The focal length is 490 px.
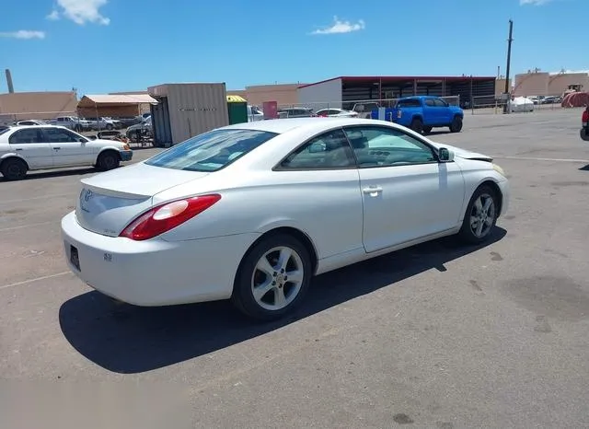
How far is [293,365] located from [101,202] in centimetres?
184

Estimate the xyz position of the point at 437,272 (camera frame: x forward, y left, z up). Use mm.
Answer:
(4785, -1403, -573)

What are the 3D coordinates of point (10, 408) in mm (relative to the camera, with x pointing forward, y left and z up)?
(2848, 1657, -1130)

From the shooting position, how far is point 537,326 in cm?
365

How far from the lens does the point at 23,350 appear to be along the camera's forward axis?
355 centimetres

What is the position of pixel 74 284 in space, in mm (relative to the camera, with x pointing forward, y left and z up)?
(4859, 2195, -692)

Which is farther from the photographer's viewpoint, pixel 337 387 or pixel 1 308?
pixel 1 308

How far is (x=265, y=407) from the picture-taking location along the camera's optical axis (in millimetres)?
2783

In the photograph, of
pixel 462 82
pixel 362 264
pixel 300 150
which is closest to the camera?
pixel 300 150

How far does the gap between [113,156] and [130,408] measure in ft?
44.3

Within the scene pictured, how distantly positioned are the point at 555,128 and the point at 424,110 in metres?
6.24

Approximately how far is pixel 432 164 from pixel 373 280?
1.35 m

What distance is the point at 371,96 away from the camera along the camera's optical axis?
64812 millimetres

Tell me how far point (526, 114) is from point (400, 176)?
4170 centimetres

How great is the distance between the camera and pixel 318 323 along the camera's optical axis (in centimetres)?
381

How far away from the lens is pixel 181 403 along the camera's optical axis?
2.85m

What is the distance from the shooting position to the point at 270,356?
3.34 m

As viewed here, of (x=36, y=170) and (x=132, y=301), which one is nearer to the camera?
(x=132, y=301)

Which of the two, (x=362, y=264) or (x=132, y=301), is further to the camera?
(x=362, y=264)

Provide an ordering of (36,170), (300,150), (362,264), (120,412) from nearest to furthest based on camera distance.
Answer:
1. (120,412)
2. (300,150)
3. (362,264)
4. (36,170)

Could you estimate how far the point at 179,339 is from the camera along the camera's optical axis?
3641mm

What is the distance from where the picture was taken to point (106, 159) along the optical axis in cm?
1498

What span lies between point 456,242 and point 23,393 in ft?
14.7
